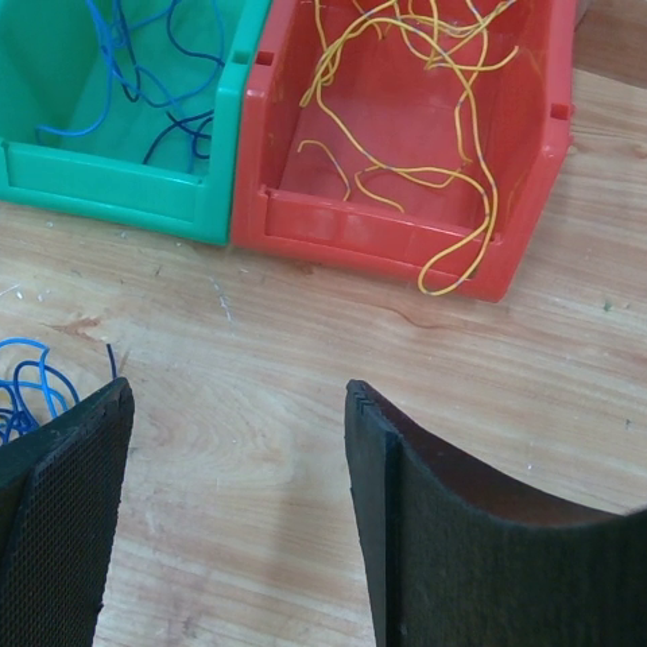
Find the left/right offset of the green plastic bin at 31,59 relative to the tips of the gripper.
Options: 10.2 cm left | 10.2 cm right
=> 10.2 cm left
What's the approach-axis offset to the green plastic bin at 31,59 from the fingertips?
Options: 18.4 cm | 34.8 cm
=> 18.4 cm
